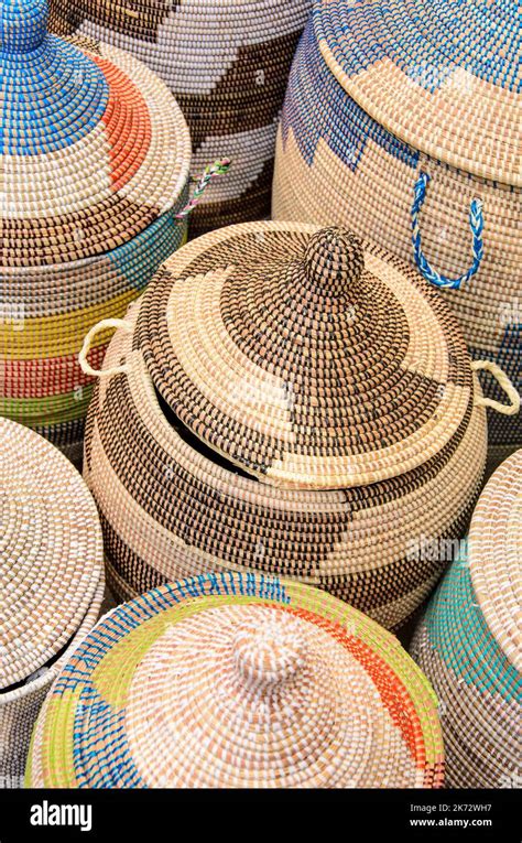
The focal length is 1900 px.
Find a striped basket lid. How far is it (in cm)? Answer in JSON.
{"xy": [239, 694], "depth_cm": 172.6}
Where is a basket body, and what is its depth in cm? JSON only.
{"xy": [259, 516], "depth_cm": 197.0}
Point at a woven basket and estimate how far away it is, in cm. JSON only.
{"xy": [286, 421], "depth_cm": 195.2}
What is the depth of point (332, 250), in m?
1.92
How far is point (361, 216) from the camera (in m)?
2.23
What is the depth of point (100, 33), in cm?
239.8
